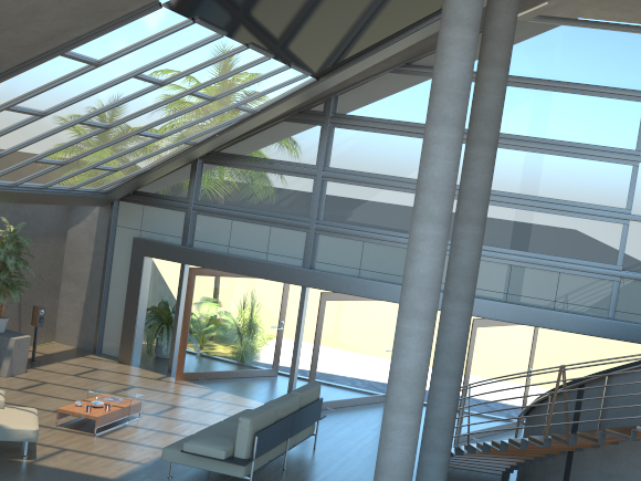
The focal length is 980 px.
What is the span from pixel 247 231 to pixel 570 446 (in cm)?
793

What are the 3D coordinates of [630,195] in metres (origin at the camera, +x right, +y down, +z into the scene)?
(4.74, -0.70, 14.76)

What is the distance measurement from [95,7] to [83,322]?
9971mm

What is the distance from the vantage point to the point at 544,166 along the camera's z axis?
49.5 ft

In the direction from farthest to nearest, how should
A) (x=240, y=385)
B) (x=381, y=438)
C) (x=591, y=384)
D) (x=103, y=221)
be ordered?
1. (x=103, y=221)
2. (x=240, y=385)
3. (x=591, y=384)
4. (x=381, y=438)

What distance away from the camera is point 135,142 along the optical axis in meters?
14.9

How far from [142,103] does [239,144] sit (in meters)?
4.04

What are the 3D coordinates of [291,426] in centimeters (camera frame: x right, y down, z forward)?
(-37, 237, 1247)

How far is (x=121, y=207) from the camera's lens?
1824 centimetres

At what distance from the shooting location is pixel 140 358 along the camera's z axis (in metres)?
18.4

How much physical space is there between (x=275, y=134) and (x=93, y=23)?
22.4 feet

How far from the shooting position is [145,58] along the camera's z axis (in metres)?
11.4

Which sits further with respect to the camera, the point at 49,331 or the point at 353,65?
the point at 49,331

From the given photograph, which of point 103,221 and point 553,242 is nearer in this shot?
point 553,242

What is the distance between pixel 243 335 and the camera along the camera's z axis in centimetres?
1780

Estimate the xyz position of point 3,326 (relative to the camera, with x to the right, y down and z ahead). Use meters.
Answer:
(-5.06, 1.39, 16.02)

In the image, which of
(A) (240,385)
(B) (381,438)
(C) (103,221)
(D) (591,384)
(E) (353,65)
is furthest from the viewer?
(C) (103,221)

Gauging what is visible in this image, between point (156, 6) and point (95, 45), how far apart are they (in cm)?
96

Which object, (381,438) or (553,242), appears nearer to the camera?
(381,438)

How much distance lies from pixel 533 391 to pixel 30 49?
1346 centimetres

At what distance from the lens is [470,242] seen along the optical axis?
451 inches

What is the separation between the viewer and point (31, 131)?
1271 centimetres

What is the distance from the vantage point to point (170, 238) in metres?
17.6
